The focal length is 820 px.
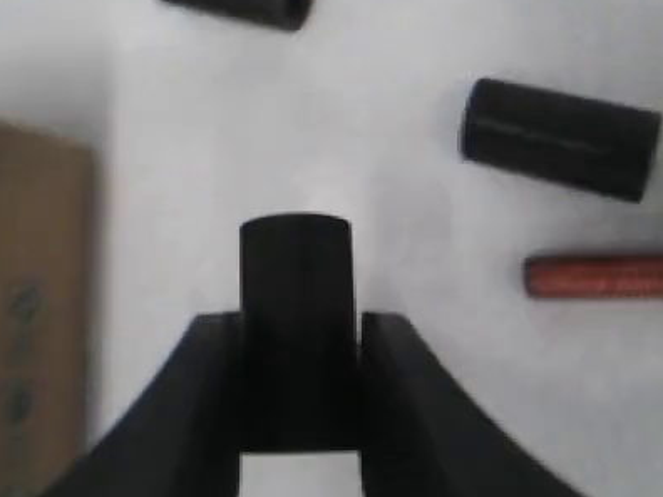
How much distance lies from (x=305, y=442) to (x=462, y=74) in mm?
87

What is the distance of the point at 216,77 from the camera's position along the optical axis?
0.18m

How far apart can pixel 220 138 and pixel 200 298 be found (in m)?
0.04

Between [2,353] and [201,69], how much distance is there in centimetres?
7.3

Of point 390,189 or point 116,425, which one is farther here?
point 390,189

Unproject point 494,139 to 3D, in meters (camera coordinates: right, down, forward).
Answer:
(0.029, -0.020, 0.148)

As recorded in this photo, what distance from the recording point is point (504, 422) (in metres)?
0.16

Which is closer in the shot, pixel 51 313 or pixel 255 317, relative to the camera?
pixel 255 317

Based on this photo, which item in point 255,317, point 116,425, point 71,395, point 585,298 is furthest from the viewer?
point 71,395

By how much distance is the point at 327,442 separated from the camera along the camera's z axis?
0.11m

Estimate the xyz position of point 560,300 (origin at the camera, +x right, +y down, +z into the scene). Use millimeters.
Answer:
(42, 9, 159)

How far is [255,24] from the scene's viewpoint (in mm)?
173

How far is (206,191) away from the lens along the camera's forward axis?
18.0cm

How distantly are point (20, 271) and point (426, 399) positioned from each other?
0.10 m

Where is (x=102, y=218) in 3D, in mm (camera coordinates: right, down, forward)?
(-52, -7, 187)

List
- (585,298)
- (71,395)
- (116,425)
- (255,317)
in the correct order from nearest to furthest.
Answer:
(116,425) < (255,317) < (585,298) < (71,395)

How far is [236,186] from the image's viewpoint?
0.18 m

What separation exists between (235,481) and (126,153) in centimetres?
9.8

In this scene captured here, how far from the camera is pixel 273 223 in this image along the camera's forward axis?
117 mm

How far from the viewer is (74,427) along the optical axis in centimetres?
18.0

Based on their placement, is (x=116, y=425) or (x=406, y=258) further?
(x=406, y=258)

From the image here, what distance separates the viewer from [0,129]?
156 mm

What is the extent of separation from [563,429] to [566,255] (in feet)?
0.10
